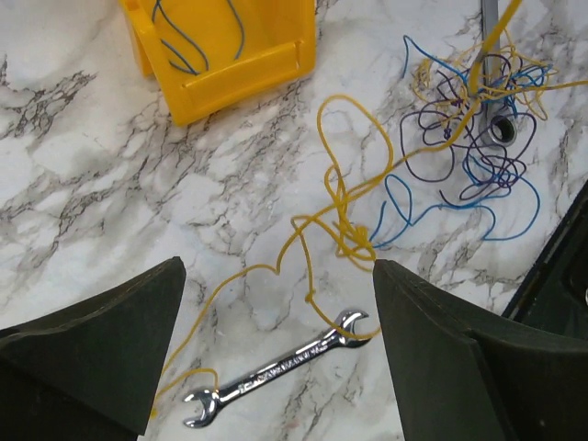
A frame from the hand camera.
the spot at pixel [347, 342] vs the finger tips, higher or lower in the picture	lower
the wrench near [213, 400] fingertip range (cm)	15
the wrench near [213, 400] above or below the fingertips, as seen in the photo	below
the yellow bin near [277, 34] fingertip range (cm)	22
